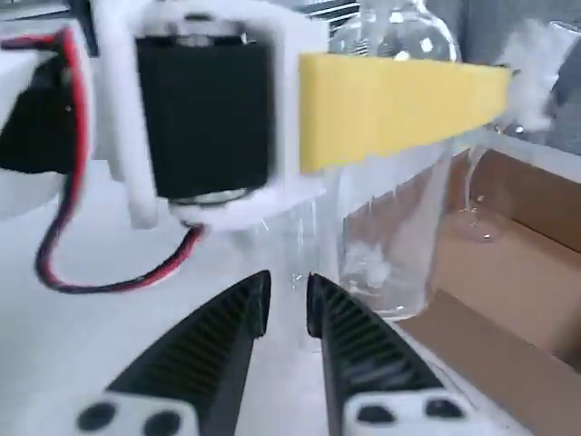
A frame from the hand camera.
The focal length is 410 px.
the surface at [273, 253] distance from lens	30.0 cm
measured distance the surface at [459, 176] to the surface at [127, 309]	26.2 cm
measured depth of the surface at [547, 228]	31.4 cm
